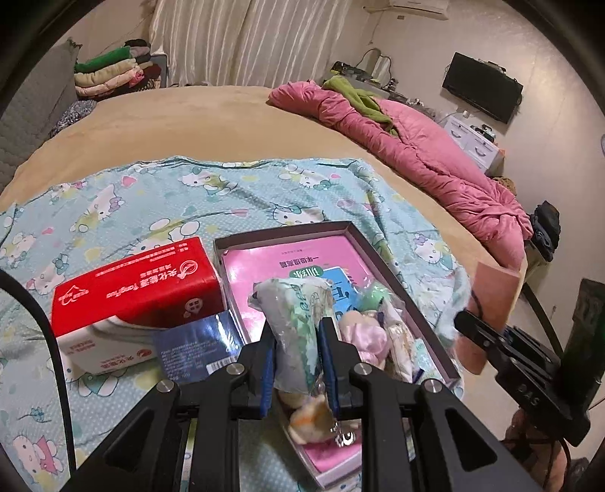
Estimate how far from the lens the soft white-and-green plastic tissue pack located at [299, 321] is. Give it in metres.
Estimated at 0.097 metres.
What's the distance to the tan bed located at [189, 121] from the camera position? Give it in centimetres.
Maybe 61.7 centimetres.
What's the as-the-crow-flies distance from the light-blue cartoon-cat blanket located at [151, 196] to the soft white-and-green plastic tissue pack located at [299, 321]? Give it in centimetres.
It comes to 40.1 centimetres.
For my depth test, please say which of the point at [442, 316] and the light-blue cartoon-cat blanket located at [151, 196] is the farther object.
The light-blue cartoon-cat blanket located at [151, 196] is further away.
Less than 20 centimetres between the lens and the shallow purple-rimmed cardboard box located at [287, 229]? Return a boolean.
False
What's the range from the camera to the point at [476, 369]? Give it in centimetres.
Roughly 14.6 centimetres.
